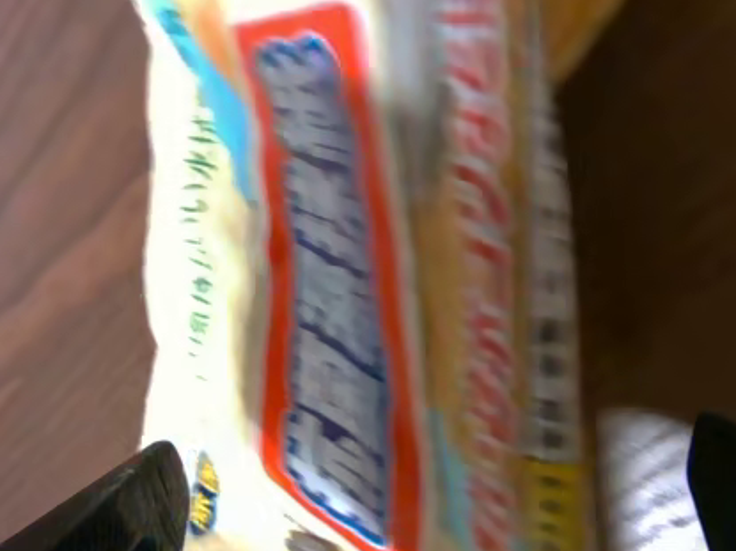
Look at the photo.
3D dist the spot at pixel <724, 443> to the spot at pixel <59, 489>: 20.2 centimeters
distance from camera to the spot at pixel <536, 548>: 6.2 centimeters
line length the spot at pixel <495, 408> to the spot at pixel <419, 413>: 1.7 centimeters
the spot at pixel <419, 413> distance from viewpoint: 7.5 centimeters
